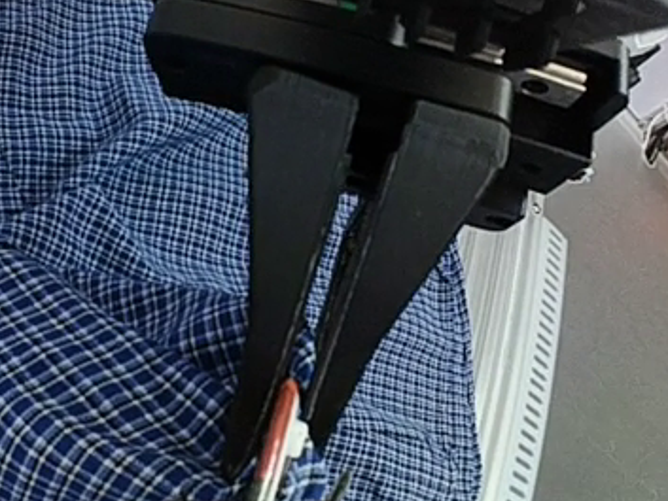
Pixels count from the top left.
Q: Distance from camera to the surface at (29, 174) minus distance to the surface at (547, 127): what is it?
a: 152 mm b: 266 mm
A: a
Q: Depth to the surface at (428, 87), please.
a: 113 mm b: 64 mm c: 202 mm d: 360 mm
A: a
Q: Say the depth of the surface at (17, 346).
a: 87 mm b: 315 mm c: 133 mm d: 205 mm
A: c
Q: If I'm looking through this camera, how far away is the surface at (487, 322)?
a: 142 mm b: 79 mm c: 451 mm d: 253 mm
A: c
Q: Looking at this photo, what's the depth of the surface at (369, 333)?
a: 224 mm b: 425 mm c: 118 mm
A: c
